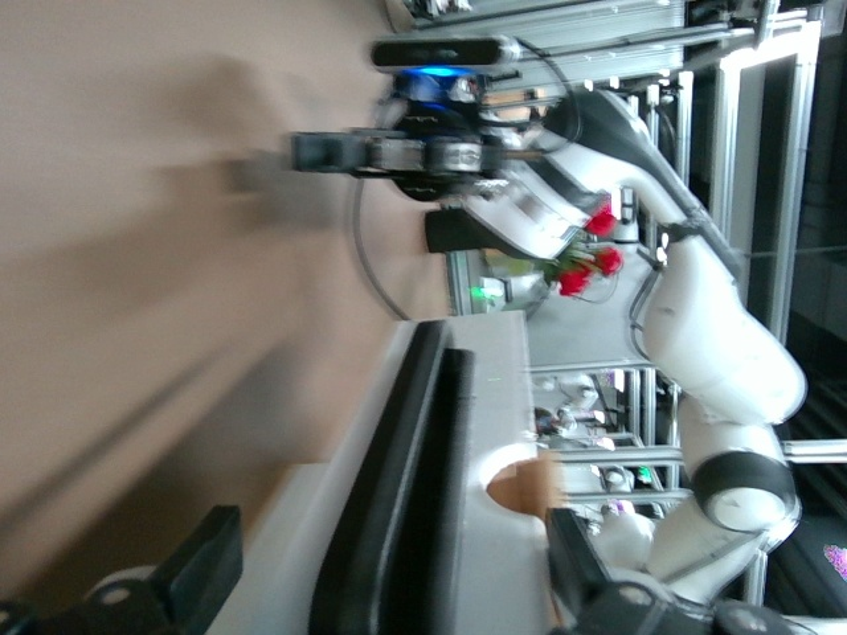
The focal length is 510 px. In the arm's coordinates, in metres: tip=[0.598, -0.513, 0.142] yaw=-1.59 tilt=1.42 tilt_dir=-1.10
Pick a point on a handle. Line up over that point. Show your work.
Handle: at (399, 502)
Where the gripper would land: (388, 517)
Gap right in the picture ≈ 0.003 m
Gap up in the picture ≈ 0.004 m
Picture right, in the arm's axes = (cos(yaw), sin(yaw)) = (cos(-1.59), sin(-1.59)) = (-0.019, -1.000)
Picture up, in the arm's axes = (-sin(yaw), cos(yaw)) = (1.000, -0.019)
Move = gap right · picture right + gap up · picture up = 0.003 · (-0.019, -1.000) + 0.004 · (1.000, -0.019) = (0.004, -0.003) m
New position = tip + move = (0.598, -0.513) + (0.004, -0.003) = (0.602, -0.516) m
Length of the move = √(0.004² + (-0.003)²) = 0.005 m
Lined up to begin with (within 0.02 m)? 0.005 < 0.02, so yes
